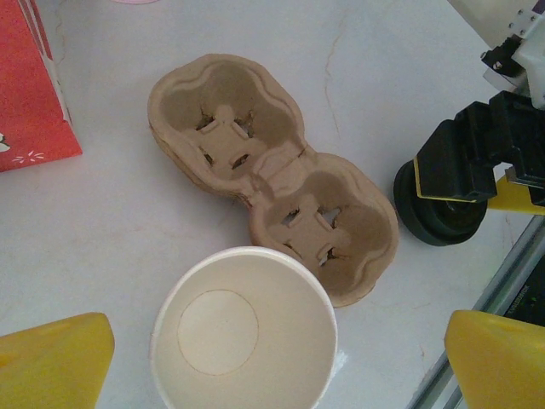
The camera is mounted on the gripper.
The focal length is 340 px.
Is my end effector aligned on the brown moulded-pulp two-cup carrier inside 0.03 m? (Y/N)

Y

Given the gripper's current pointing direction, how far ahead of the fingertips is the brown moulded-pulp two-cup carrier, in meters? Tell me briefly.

About 0.160 m along the axis.

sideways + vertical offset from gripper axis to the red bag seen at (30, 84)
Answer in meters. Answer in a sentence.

It's 0.132 m to the left and 0.053 m up.

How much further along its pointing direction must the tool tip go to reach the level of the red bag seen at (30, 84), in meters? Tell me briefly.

Approx. 0.117 m.

